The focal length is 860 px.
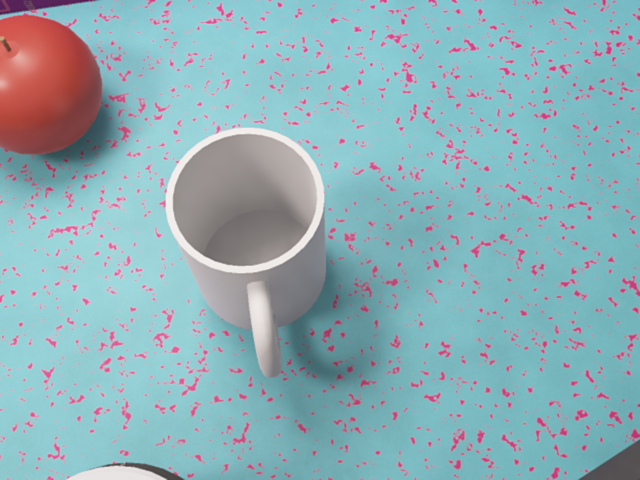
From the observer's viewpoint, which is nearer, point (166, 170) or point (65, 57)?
point (65, 57)

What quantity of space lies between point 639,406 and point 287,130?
0.25 meters

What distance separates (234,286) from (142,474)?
94 millimetres

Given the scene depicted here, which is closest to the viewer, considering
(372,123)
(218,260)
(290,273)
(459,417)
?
(290,273)

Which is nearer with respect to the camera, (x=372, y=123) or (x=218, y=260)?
(x=218, y=260)

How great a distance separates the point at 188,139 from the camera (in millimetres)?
504

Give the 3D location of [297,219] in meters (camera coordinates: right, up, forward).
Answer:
(-0.013, 0.011, 0.477)

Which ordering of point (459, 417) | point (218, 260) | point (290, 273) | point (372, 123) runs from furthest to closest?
point (372, 123), point (218, 260), point (459, 417), point (290, 273)

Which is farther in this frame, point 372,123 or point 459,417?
point 372,123

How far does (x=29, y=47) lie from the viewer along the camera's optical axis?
44.7 cm

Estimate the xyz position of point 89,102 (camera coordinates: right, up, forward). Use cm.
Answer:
(-12.5, 7.5, 46.8)

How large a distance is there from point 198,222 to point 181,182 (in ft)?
0.17

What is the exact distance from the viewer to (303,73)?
519 mm

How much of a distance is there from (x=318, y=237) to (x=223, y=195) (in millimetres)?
78

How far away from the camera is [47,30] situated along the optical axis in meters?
0.46

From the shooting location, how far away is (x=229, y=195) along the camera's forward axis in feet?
1.49

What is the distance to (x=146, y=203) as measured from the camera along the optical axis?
1.608 ft

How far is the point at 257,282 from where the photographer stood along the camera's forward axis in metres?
0.39

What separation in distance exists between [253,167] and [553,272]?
175mm

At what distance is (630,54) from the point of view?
52.0 cm

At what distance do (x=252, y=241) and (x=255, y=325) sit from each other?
0.10m

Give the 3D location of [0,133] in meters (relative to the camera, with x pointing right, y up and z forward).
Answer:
(-0.170, 0.057, 0.456)

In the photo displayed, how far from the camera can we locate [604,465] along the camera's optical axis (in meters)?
0.41
